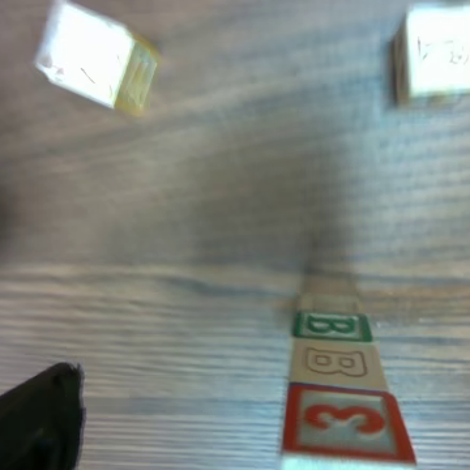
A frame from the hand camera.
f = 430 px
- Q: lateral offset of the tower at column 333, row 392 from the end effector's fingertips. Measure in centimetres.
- right: 1.1 centimetres
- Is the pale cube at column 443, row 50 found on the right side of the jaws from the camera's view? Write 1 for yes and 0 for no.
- 1
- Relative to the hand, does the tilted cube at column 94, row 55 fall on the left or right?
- left
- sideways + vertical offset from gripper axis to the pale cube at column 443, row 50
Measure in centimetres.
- right: 5.6 centimetres; up: 6.8 centimetres
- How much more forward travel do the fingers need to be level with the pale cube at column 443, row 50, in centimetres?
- 10.2 centimetres
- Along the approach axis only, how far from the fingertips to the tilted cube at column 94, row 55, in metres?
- 0.110 metres
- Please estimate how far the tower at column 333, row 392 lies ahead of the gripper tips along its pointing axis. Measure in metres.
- 0.014 metres
